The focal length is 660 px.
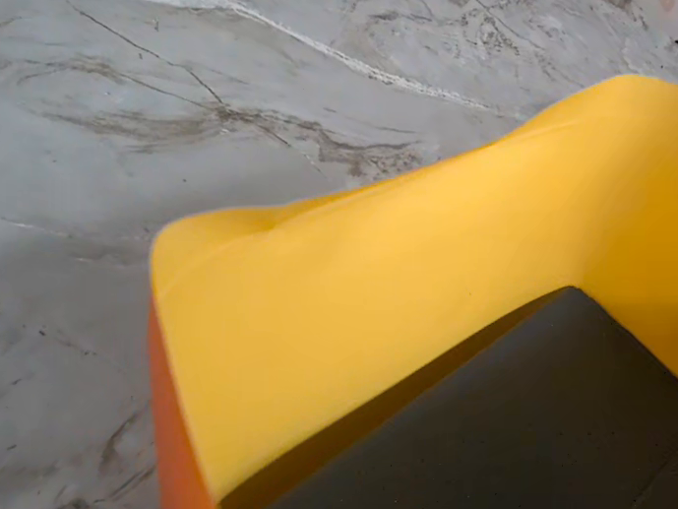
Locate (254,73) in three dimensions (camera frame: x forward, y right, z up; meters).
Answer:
(0.416, -0.045, 0.099)

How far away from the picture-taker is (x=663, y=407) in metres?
0.152

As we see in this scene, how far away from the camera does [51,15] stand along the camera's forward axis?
15.86 inches

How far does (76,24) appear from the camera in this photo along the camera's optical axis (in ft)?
1.324

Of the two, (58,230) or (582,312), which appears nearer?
(582,312)

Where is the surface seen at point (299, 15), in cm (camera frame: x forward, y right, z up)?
(46.3, -2.1, 14.7)

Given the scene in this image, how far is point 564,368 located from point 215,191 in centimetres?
23.3

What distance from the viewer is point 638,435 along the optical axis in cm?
14.6

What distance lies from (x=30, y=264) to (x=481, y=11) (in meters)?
0.380

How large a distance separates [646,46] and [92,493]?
0.552m

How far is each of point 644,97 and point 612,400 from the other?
0.225 feet

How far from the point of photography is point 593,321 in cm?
16.6

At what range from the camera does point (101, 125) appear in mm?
362

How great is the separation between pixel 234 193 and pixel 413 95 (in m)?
0.151

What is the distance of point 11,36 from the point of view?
0.386m

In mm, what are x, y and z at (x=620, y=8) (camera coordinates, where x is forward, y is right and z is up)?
(606, 273, 222)

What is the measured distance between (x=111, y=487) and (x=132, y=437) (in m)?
0.019

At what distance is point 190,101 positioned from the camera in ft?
1.271

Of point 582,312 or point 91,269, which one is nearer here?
point 582,312

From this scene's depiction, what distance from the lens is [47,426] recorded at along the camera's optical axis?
0.266m
